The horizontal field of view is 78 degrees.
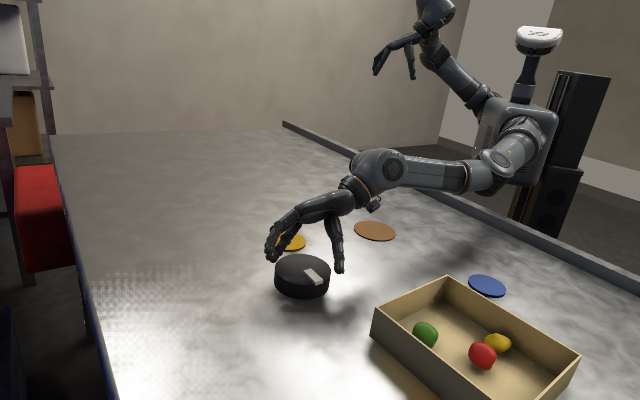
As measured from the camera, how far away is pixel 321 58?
410.3 cm

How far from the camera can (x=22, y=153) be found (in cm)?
240.1

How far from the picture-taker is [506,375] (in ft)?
1.824

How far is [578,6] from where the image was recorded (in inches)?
234.34

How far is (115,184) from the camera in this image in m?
1.018

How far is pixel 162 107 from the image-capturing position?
3.385 meters

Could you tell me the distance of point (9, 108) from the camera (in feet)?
5.599

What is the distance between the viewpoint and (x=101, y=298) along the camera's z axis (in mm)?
612

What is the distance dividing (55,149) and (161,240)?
27.11 inches

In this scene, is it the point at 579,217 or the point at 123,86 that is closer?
the point at 123,86

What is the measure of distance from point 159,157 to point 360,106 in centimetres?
367.3

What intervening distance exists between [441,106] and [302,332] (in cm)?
541.1

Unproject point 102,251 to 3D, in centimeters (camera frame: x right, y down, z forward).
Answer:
(-40.3, 9.5, 73.0)

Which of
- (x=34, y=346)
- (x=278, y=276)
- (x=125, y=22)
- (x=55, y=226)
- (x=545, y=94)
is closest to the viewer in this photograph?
(x=278, y=276)

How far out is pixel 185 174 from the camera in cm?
113.9

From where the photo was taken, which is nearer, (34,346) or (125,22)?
(34,346)

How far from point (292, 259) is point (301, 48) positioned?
3593 millimetres

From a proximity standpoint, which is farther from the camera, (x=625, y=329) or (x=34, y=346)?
(x=34, y=346)

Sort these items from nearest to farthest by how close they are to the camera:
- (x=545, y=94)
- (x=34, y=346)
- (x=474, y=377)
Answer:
1. (x=474, y=377)
2. (x=34, y=346)
3. (x=545, y=94)

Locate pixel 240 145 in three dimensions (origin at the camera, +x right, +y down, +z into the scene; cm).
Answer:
(-29.8, -20.5, 147.9)

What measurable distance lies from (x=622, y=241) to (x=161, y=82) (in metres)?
4.023

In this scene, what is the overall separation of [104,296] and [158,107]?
3.087 metres

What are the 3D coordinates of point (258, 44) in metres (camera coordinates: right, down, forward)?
(-0.571, -1.444, 3.660)
